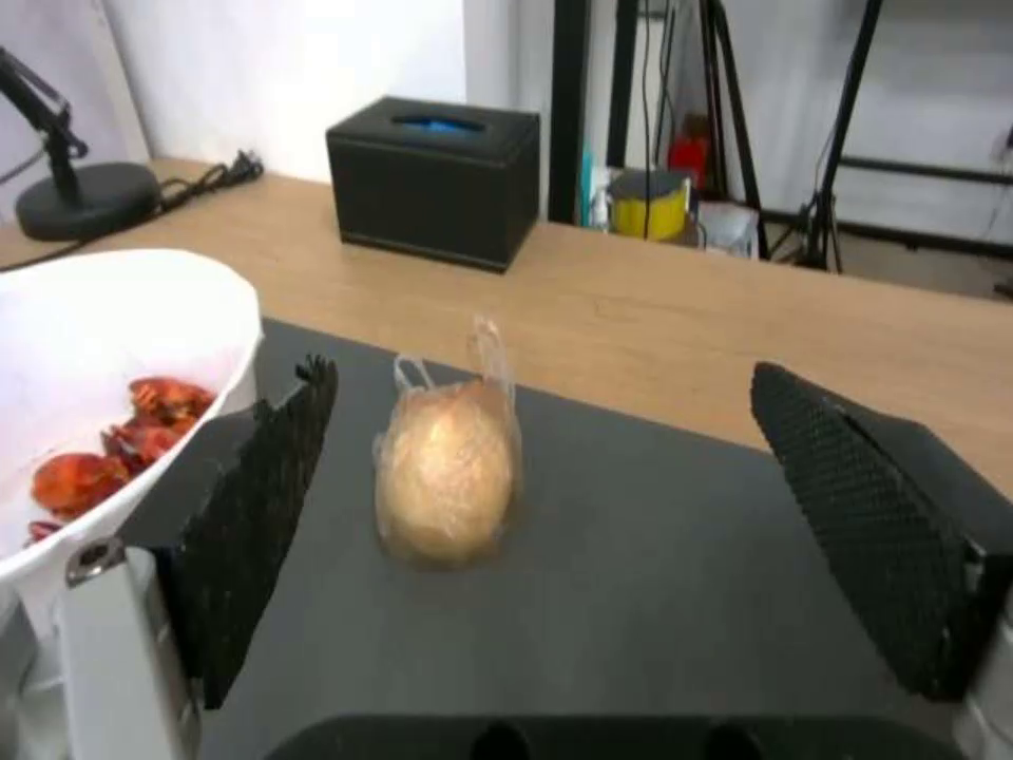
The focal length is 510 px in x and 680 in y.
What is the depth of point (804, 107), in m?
2.35
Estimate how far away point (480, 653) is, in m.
0.26
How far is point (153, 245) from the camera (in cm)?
58.4
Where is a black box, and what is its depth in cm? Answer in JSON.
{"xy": [438, 181], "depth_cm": 50.3}
